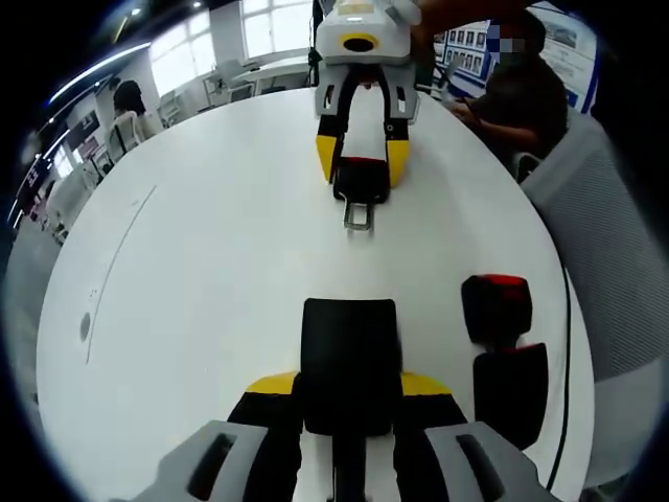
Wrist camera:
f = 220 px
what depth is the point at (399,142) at 0.174m.
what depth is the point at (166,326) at 0.136m.
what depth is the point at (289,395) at 0.081m.
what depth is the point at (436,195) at 0.206m.
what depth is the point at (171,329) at 0.135m.
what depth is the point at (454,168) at 0.235m.
